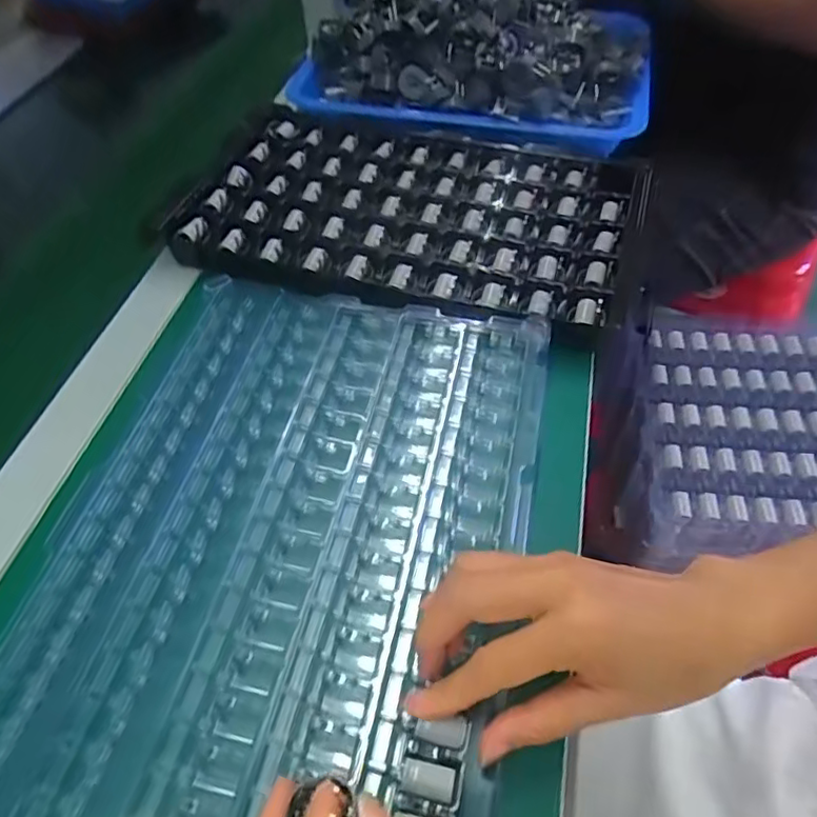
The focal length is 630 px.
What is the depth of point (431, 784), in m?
0.254
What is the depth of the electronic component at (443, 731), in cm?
26.6
